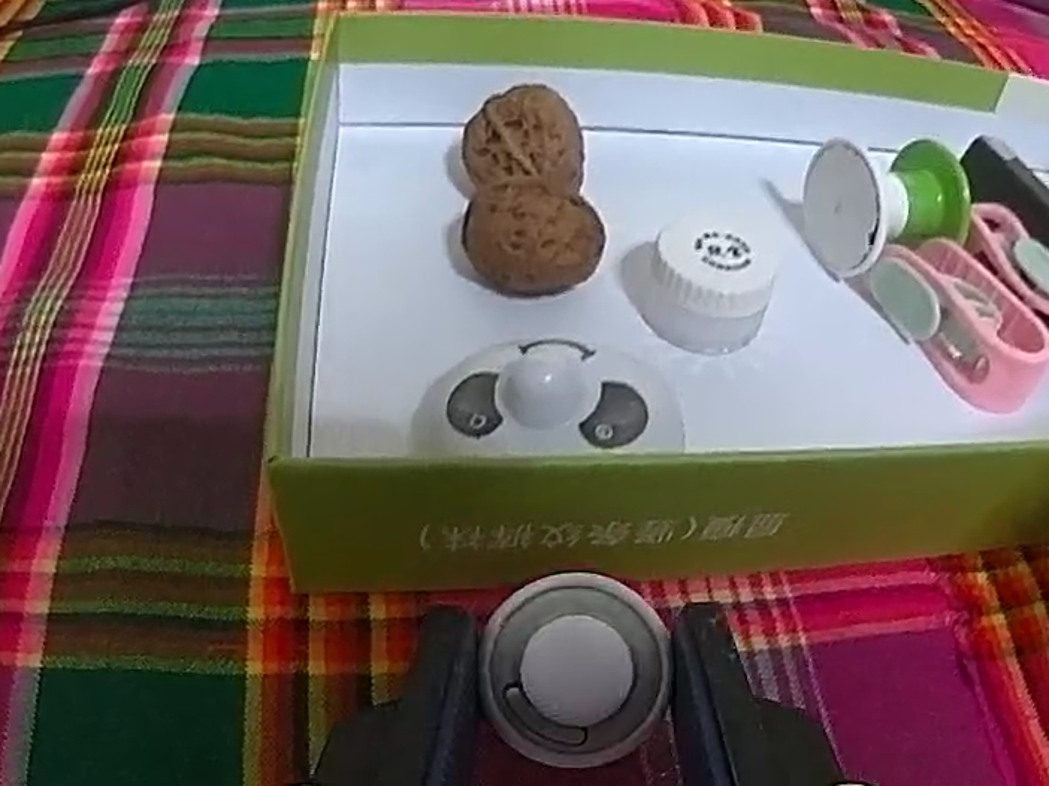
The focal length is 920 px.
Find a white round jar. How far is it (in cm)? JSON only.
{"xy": [712, 287], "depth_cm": 18.3}
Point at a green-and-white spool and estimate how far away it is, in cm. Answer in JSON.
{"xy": [888, 195], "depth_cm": 20.6}
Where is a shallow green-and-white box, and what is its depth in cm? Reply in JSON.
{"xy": [768, 508], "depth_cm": 14.2}
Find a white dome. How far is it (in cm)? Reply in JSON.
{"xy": [574, 688], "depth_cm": 11.6}
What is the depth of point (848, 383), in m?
0.197
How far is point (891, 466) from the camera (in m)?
0.139
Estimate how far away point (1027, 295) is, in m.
0.200
